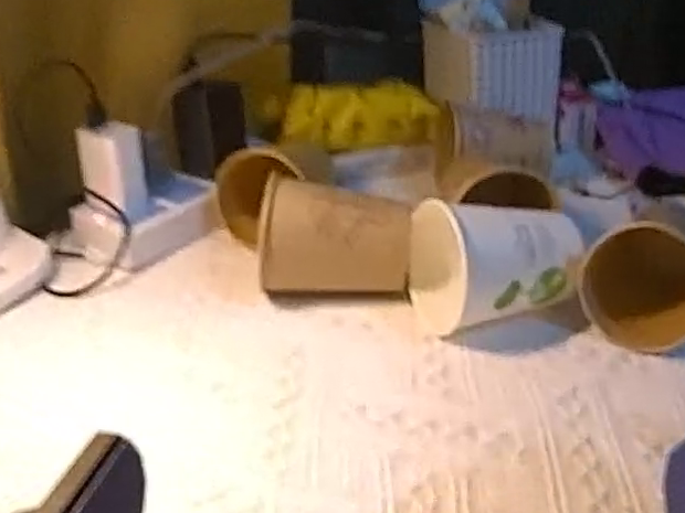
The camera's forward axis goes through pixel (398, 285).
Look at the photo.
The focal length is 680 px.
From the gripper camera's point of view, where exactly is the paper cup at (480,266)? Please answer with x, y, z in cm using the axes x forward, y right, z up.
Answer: (33.4, 4.0, -0.2)
